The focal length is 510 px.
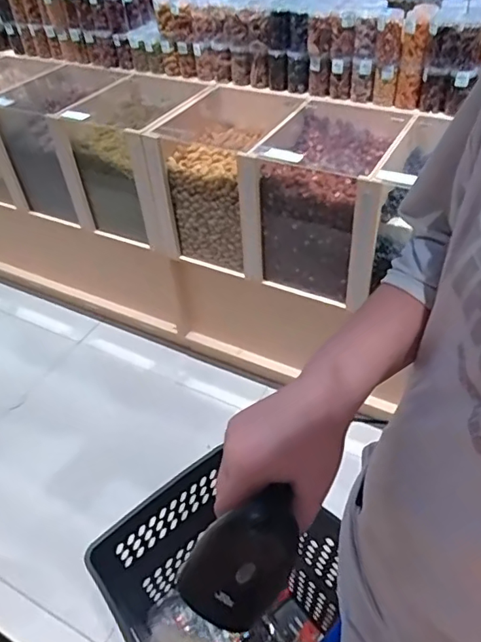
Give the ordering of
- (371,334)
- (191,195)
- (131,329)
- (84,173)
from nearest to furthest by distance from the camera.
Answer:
1. (371,334)
2. (191,195)
3. (84,173)
4. (131,329)

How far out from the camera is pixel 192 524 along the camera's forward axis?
48.26 inches

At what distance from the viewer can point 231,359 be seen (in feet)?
6.675

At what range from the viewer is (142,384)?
205.9 cm

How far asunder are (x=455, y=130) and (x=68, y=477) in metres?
1.742

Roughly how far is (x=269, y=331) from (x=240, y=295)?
16.8 cm

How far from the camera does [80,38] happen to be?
74.76 inches

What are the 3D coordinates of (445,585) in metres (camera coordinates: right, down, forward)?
(0.128, 0.164, 0.318)

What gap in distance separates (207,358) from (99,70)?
123.6 centimetres

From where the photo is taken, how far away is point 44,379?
2.053m

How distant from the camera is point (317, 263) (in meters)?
1.450

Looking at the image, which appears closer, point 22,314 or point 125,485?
point 125,485

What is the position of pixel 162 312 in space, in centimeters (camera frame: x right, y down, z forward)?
(-30.5, -3.3, 201.2)

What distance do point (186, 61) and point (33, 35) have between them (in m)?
0.743

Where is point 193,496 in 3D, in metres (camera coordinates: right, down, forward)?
(-0.108, 0.405, 1.189)

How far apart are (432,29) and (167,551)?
1.465 m

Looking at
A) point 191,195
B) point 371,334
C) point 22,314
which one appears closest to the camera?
point 371,334

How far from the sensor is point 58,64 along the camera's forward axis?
2.048 metres

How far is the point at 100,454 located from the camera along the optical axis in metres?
1.866

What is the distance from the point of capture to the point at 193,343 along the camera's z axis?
2.065 m

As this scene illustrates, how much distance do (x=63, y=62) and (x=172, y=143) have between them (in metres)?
0.853

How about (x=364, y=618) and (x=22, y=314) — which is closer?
(x=364, y=618)

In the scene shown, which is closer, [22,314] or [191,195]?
[191,195]
